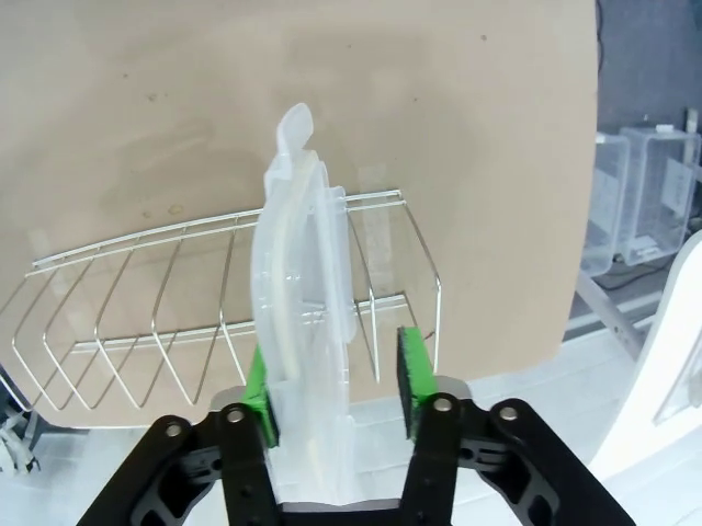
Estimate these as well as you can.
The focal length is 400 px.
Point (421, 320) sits 308 mm from the camera.
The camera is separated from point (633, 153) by 1156 mm.
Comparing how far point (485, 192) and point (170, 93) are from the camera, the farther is point (485, 192).
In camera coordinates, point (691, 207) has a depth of 1302 mm.
